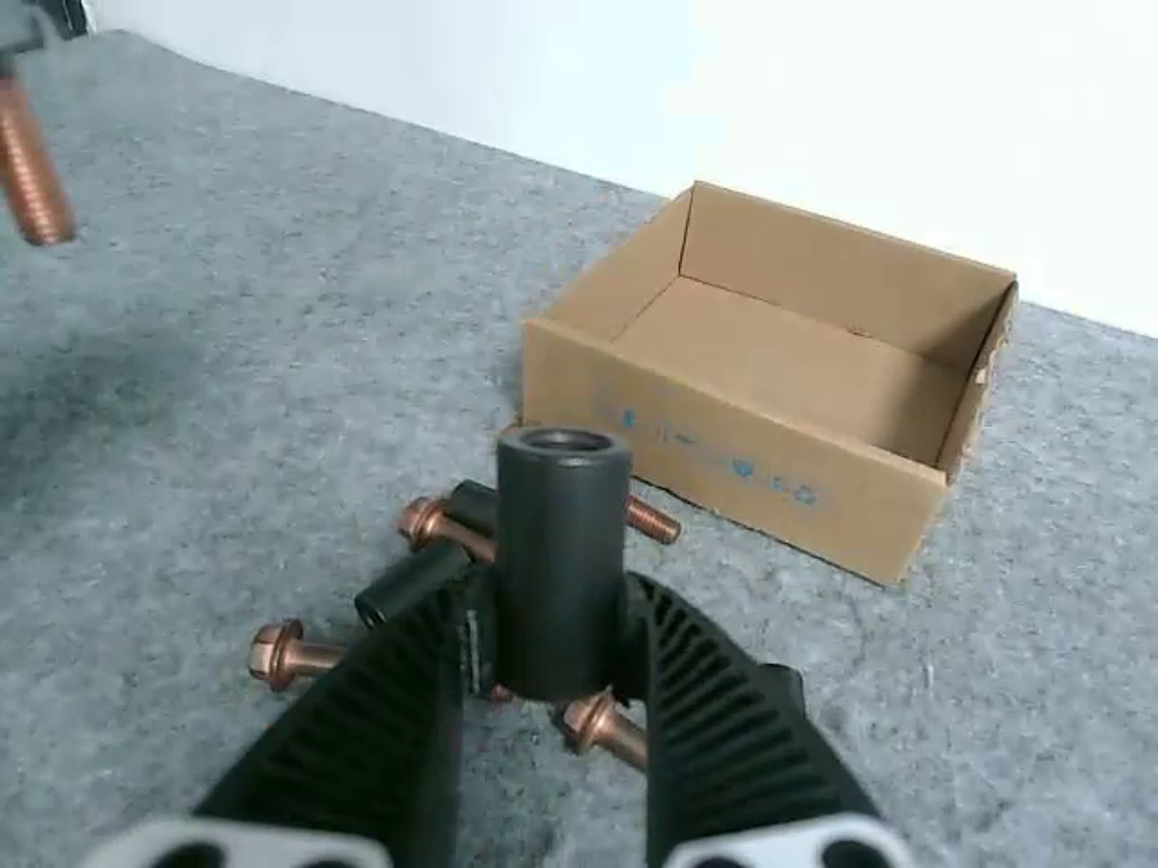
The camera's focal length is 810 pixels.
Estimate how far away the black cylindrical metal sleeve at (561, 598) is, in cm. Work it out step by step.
Physical size ≈ 3.9 cm
Edge pixels: (559, 701), (565, 429)
Size in the image = √((565 − 559)² + (701 − 429)²) = 272 px
Depth = focal length × physical size ÷ size in the image = 810 × 3.9 ÷ 272 = 11.6 cm
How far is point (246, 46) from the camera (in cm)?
56.7
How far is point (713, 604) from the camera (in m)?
0.27
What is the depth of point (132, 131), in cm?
50.1
